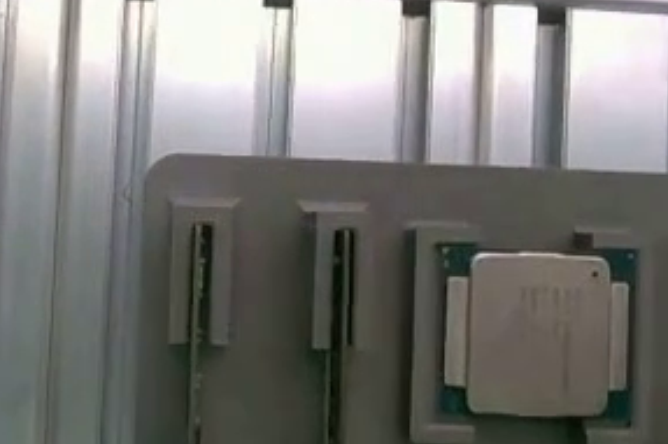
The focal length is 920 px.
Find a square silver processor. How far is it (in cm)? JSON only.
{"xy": [538, 308], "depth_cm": 24.1}
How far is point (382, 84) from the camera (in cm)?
26.3
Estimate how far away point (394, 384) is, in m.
0.251
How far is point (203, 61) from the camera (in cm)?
26.2
